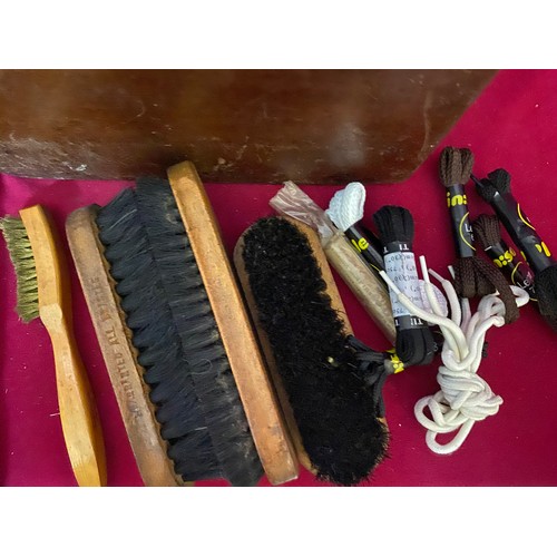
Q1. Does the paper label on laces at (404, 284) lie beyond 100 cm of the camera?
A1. No

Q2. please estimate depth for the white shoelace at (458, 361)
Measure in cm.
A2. 48.1 cm

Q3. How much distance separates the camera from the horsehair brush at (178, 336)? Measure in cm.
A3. 48.9 cm

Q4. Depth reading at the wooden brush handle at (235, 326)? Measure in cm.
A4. 47.0 cm

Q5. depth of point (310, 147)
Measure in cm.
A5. 48.5 cm

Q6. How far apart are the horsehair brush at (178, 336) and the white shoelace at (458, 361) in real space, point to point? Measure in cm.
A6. 15.2 cm

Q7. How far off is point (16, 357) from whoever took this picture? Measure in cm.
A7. 52.4 cm

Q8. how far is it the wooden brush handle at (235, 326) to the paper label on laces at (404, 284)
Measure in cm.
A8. 9.6 cm

